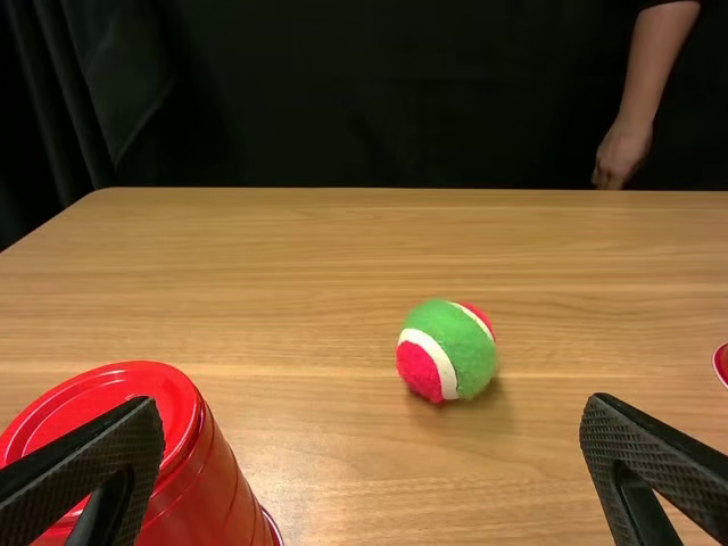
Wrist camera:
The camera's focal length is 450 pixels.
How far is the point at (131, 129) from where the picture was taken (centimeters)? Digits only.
65.4
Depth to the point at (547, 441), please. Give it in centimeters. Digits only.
26.7
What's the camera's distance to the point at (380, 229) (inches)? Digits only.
20.0
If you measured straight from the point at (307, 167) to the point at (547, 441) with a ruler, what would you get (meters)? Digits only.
0.540
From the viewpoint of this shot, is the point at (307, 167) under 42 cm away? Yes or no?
No
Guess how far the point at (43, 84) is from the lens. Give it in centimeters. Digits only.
60.3
